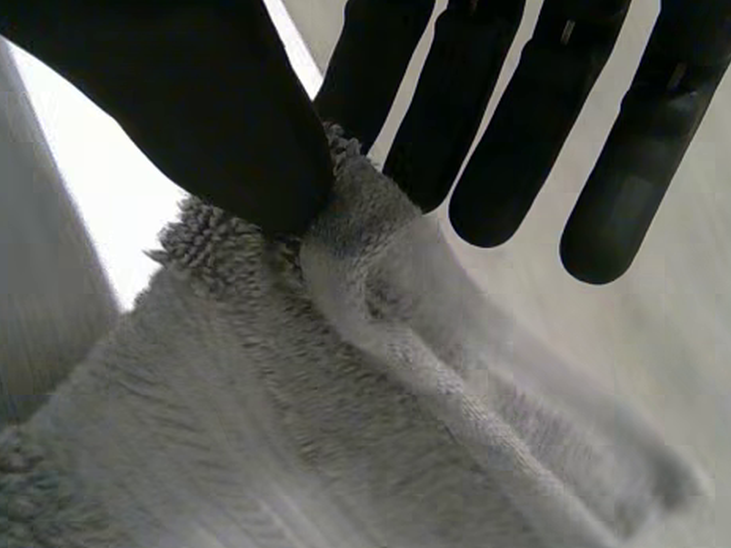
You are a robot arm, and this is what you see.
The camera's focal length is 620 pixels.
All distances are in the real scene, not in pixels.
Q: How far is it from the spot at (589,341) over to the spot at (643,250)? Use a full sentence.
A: Measured point to point, the spot at (589,341) and the spot at (643,250) are 0.10 m apart.
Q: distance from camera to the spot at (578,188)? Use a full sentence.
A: The z-distance from the camera to the spot at (578,188) is 0.57 m.
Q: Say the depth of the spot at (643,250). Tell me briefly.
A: The spot at (643,250) is at a depth of 0.54 m.
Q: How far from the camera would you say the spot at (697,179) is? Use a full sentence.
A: The camera sees the spot at (697,179) at a depth of 0.52 m.
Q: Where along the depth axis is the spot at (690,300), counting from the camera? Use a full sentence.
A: Looking through the camera, the spot at (690,300) is about 0.52 m away.
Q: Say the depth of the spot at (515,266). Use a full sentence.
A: The range from the camera to the spot at (515,266) is 0.59 m.
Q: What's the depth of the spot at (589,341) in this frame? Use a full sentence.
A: From where the picture was taken, the spot at (589,341) is about 0.56 m away.
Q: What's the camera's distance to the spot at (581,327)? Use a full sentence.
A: Relative to the camera, the spot at (581,327) sits at a depth of 0.56 m.
